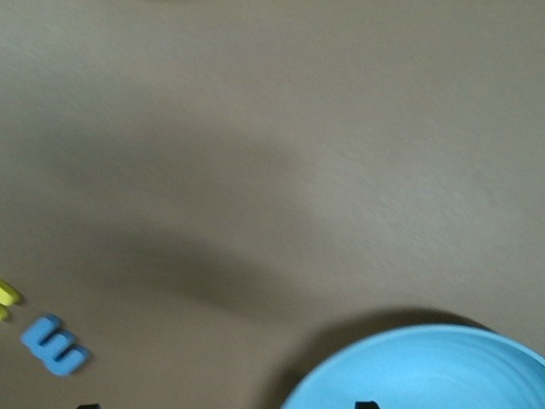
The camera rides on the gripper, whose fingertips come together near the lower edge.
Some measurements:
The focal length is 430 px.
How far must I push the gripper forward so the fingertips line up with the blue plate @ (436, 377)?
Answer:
The blue plate @ (436, 377) is 9.2 cm ahead.
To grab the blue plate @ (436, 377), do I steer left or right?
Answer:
Right!
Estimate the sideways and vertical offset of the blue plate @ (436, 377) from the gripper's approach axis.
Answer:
Shift 12.0 cm right and 2.7 cm down.
